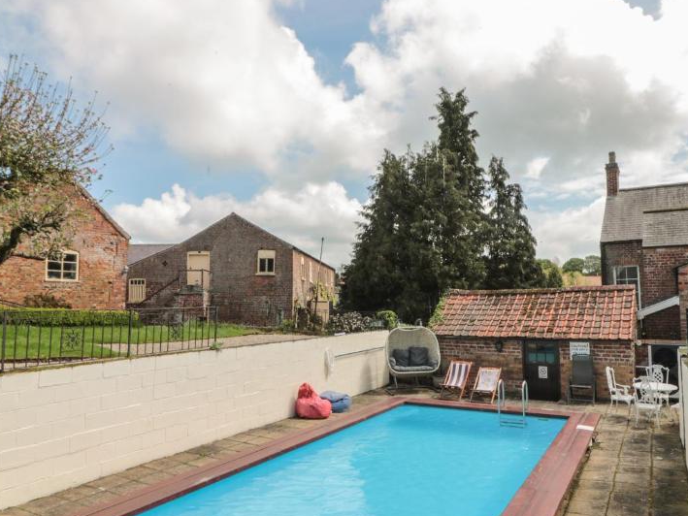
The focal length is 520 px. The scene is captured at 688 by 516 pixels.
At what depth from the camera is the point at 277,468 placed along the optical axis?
9.39 m

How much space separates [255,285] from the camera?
30.2 metres

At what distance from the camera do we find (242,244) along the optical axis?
30.7 meters

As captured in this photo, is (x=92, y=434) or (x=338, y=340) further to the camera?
(x=338, y=340)

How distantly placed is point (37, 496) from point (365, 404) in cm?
819

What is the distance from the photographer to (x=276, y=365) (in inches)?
471

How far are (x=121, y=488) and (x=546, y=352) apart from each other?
37.7 feet

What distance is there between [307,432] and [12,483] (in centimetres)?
543

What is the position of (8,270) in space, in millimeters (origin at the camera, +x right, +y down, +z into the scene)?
(-12334, 452, 19441)

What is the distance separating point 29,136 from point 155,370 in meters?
8.20

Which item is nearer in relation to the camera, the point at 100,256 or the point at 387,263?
the point at 100,256

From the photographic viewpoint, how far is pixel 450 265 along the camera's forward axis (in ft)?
87.9

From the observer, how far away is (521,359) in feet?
49.2

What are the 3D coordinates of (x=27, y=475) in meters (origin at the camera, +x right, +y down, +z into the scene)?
(-4.30, 2.97, 7.18)

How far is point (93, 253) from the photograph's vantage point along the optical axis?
874 inches

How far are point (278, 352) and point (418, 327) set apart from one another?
256 inches

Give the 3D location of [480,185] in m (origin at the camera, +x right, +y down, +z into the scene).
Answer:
(8.53, -4.48, 31.88)

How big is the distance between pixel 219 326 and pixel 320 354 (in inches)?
347

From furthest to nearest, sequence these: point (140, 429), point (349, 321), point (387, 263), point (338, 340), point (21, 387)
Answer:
point (387, 263) → point (349, 321) → point (338, 340) → point (140, 429) → point (21, 387)

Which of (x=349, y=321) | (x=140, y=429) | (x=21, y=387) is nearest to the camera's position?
(x=21, y=387)

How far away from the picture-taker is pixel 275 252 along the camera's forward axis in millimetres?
30342

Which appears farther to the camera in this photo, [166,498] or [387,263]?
[387,263]

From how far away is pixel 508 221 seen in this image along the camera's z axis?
3259 centimetres
